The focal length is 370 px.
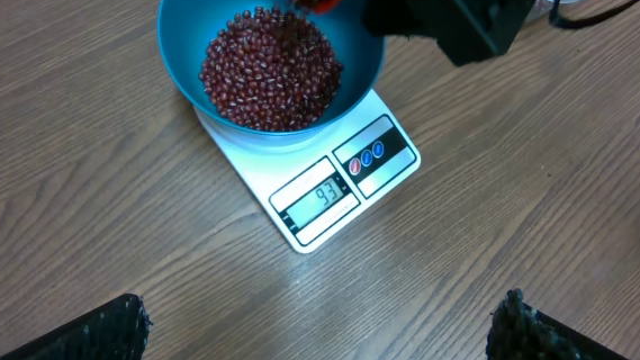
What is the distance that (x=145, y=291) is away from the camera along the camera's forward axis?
0.312m

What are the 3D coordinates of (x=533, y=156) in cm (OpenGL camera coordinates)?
(22.9, 2.5, -38.6)

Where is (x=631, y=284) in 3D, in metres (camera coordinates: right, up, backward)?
(0.325, -0.108, -0.369)

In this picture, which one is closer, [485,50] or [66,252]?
[485,50]

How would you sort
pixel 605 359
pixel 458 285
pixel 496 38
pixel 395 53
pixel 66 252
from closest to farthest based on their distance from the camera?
pixel 605 359 < pixel 496 38 < pixel 66 252 < pixel 458 285 < pixel 395 53

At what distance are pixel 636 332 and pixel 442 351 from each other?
8.19 inches

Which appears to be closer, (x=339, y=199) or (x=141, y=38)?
(x=339, y=199)

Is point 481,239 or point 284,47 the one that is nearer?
point 284,47

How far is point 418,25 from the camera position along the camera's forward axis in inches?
8.18

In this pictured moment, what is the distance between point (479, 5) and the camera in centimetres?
14.7

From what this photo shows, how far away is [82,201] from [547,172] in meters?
0.457

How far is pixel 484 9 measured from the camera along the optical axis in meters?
0.148

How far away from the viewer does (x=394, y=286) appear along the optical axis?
0.339 metres

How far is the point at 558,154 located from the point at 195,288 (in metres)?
0.395

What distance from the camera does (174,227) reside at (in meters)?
0.326

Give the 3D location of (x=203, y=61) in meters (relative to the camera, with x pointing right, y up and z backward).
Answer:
(-0.100, 0.101, -0.314)

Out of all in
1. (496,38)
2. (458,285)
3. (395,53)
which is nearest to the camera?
(496,38)

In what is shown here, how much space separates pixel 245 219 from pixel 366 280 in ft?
0.408

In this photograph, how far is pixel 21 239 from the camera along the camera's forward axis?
12.17 inches

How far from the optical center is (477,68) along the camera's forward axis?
1.316ft

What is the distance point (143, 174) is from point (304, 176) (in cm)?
14.6

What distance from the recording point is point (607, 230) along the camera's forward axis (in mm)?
379

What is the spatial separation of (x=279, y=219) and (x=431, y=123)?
7.39 inches
